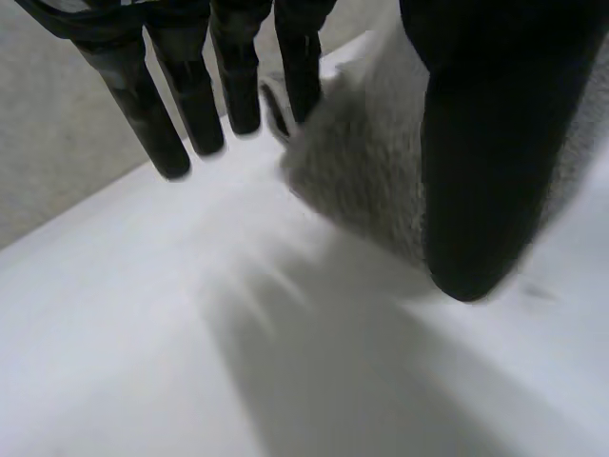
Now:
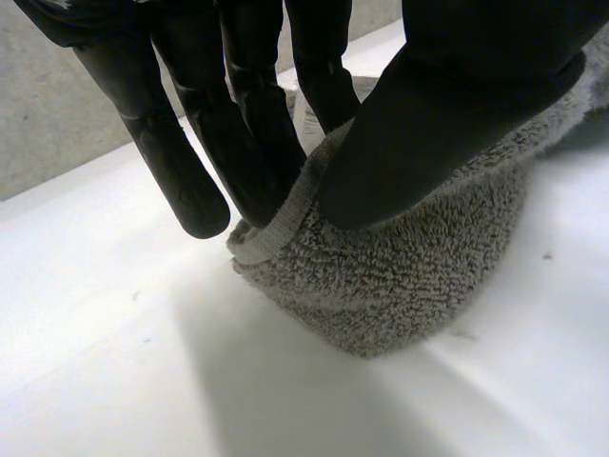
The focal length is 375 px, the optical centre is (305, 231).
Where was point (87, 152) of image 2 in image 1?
[125, 165]
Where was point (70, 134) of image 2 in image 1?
[109, 149]
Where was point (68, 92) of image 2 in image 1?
[104, 110]
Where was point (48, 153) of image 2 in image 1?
[90, 169]
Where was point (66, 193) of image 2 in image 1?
[111, 205]
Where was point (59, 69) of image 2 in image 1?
[94, 89]
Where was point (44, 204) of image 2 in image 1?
[92, 217]
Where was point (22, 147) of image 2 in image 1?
[66, 165]
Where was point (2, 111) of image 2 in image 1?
[47, 134]
